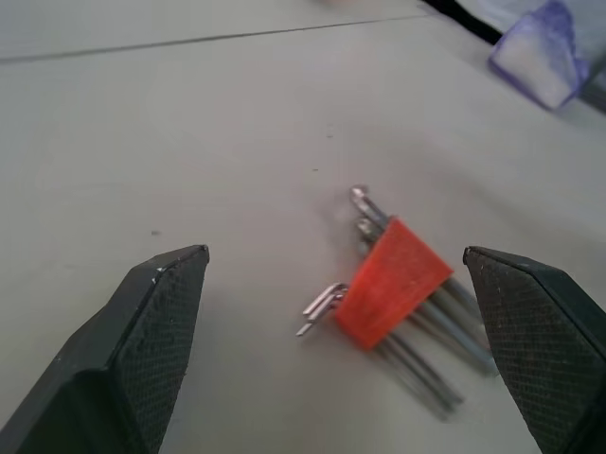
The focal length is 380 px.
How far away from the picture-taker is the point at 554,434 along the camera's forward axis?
0.066 metres

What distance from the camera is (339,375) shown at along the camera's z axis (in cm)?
10.6

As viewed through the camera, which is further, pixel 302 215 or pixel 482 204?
pixel 482 204

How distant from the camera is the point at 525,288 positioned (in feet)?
0.247

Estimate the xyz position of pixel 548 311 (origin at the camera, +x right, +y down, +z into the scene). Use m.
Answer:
(0.046, 0.015, 0.068)

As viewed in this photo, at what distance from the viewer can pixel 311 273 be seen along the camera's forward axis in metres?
0.125

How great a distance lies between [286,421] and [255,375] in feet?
0.043

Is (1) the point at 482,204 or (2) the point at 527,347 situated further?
(1) the point at 482,204

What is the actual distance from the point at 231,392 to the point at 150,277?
0.113 feet

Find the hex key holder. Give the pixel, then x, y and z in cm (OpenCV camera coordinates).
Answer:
(391, 282), at (2.6, 1.5, 10.8)

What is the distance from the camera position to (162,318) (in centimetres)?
7.0

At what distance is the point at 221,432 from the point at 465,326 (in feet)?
0.318

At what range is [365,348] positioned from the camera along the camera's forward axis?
11.6 cm

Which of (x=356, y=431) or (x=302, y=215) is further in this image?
(x=302, y=215)

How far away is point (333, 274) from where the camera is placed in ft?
0.423

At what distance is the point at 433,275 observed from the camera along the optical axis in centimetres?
10.3

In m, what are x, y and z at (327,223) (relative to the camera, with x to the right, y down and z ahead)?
(0.010, -0.003, 0.143)

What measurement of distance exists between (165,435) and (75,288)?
0.140 feet
